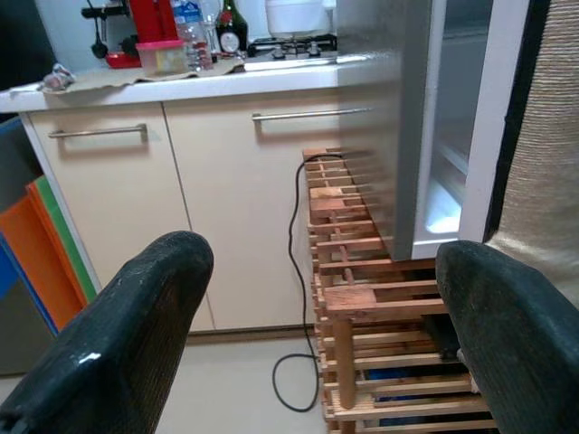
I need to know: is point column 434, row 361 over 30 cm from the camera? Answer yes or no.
Yes.
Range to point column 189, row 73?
77.0 cm.
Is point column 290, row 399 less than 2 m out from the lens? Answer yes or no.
Yes.
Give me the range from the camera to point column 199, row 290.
9.4 cm.
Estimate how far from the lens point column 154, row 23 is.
95.9 cm.
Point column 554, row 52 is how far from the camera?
20.9 cm.
